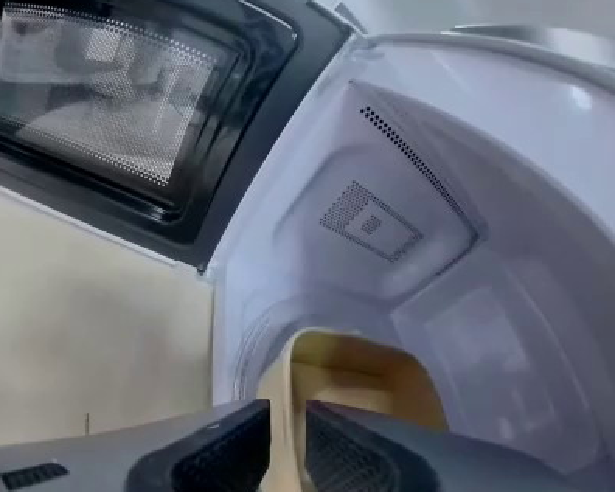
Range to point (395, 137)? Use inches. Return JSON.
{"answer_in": 6.4}
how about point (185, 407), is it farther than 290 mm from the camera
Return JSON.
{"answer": false}
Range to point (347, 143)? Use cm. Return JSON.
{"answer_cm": 16.5}
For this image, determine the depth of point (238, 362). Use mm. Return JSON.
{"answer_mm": 158}
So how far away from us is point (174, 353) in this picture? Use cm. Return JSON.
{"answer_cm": 17.3}
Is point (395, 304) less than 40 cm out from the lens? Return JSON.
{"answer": true}
